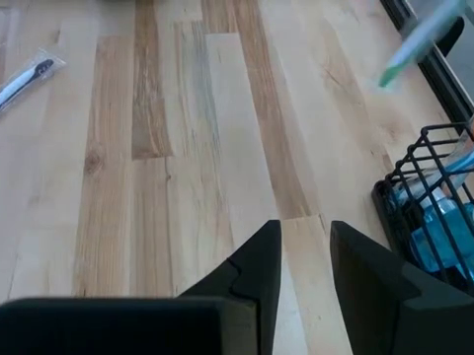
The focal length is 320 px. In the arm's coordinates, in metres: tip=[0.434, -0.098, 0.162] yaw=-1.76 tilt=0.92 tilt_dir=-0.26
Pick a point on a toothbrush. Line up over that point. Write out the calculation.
Toothbrush: at (13, 89)
Spot straight below the gripper: (269, 315)
Offset right in the picture ≈ -0.273 m
Offset up in the picture ≈ 0.211 m
Picture right, in the arm's axes = (cos(yaw), sin(yaw)) = (cos(-1.76), sin(-1.76)) = (-0.188, -0.982)
Picture up, in the arm's axes = (-sin(yaw), cos(yaw)) = (0.982, -0.188)
Move = offset right × picture right + offset up × picture up = -0.273 × (-0.188, -0.982) + 0.211 × (0.982, -0.188) = (0.259, 0.228) m
New position = tip + move = (0.434, -0.098) + (0.259, 0.228) = (0.693, 0.130) m
Distance to move = √(0.259² + 0.228²) = 0.345 m
Lined up to begin with (within 0.02 m)? 0.345 ≥ 0.02, so no
